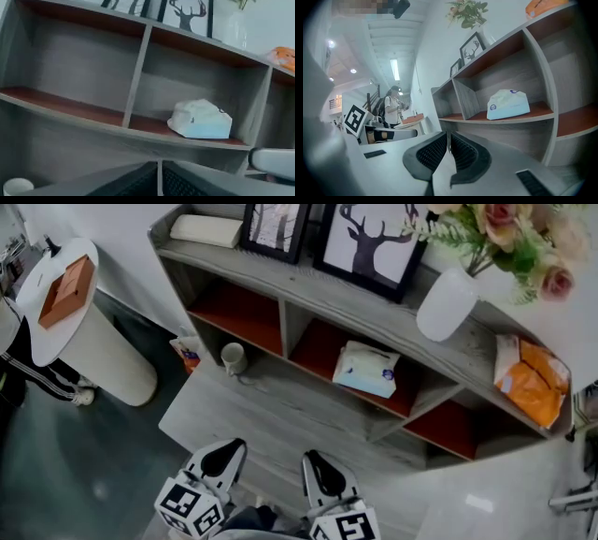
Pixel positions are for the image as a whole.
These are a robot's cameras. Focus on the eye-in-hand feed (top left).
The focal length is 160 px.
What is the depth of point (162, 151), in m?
0.45
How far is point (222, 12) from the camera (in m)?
0.48
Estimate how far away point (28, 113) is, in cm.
37.0
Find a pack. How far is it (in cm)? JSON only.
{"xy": [200, 119], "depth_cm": 34.2}
